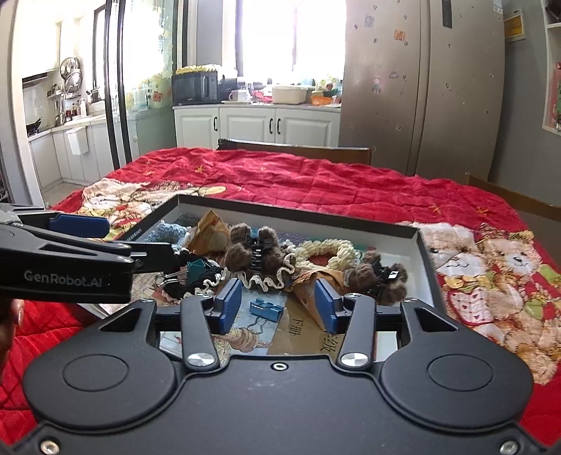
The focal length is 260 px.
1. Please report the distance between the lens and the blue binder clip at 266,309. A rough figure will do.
210 millimetres
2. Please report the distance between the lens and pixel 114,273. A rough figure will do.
100 millimetres
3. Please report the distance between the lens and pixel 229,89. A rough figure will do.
1874 millimetres
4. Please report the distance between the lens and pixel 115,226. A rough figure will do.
338 millimetres
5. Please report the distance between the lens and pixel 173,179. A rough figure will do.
490 millimetres
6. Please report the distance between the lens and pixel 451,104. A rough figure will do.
1021 millimetres
